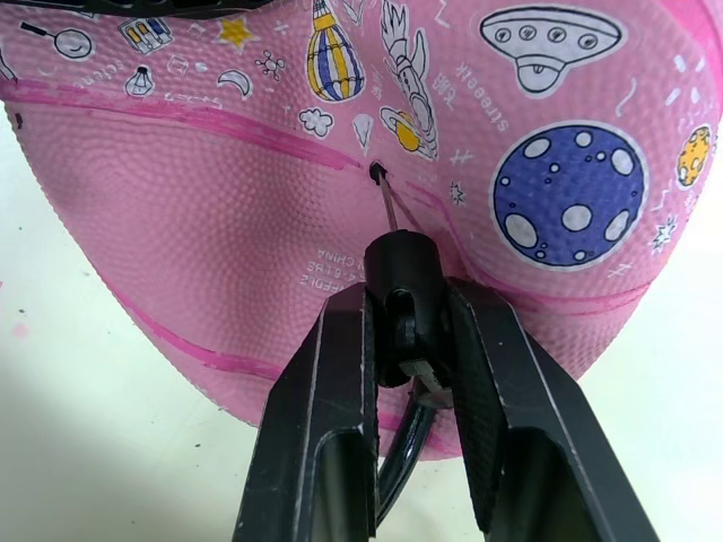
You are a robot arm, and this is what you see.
### Find the distance between pixel column 444, row 438 and pixel column 94, row 445. (Unit: centimetres) Reply in plain English.
The direct distance between pixel column 444, row 438 and pixel column 94, row 445 works out to 15.5 centimeters.

### Find the distance between pixel column 266, row 55 and pixel column 277, row 125. (Unit: centimetres) Reply in plain English.
The direct distance between pixel column 266, row 55 and pixel column 277, row 125 works out to 1.7 centimeters.

### Find the distance between pixel column 125, row 260 and pixel column 67, row 137. (Unit: centimetres) Reply in plain English.
The direct distance between pixel column 125, row 260 and pixel column 67, row 137 works out to 3.3 centimeters.

### Tell me if pixel column 67, row 137 is beyond 8 centimeters from the camera.
Yep

### closest to cam between pixel column 277, row 125 and pixel column 94, row 445? Reply in plain English.
Of pixel column 277, row 125 and pixel column 94, row 445, the shallower in depth is pixel column 277, row 125.

### Depth reading at pixel column 125, row 260, in centimetres? Reply in plain English.
Measured from the camera, pixel column 125, row 260 is 11.2 centimeters away.

### pixel column 266, row 55 vs pixel column 536, row 94, which is further away
Reply in plain English.
Checking pixel column 266, row 55 against pixel column 536, row 94, the farther from the camera turns out to be pixel column 266, row 55.

### Where along the depth axis is pixel column 444, row 438, counting from the camera, in centimetres? Reply in plain English.
Relative to the camera, pixel column 444, row 438 sits at a depth of 10.2 centimeters.

